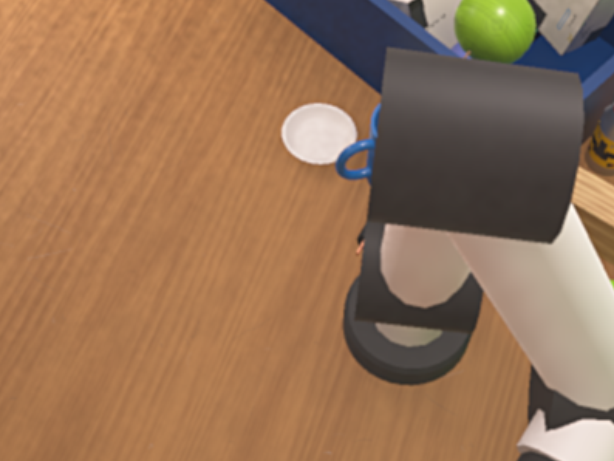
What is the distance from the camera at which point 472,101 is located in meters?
0.444

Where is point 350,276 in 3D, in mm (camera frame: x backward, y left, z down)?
(-888, -41, 44)

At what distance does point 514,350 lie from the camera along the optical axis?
0.849m

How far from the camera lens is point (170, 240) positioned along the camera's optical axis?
0.906m

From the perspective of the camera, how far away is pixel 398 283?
0.691 m

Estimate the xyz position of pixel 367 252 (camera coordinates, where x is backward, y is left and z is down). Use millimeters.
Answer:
(-727, -47, 18)

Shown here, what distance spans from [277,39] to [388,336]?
0.388 m

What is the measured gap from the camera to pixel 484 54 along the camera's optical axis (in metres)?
0.910

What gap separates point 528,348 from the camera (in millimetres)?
571

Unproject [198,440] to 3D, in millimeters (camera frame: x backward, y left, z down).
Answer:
(-807, 91, 179)

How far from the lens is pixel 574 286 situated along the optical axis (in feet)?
1.708

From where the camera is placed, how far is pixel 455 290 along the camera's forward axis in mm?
709

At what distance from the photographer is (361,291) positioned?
730mm
